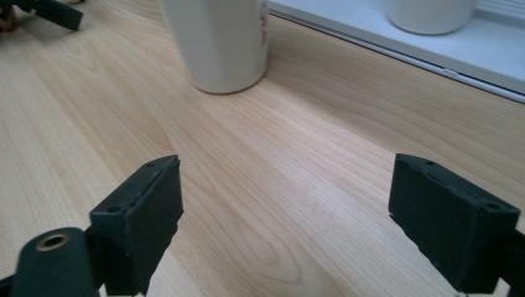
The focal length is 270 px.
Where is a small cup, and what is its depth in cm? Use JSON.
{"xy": [430, 14], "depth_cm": 21.1}
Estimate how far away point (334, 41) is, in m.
0.262
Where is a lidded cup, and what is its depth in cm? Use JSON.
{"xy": [217, 42], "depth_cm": 18.4}
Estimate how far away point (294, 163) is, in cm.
17.4
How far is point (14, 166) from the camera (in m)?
0.190
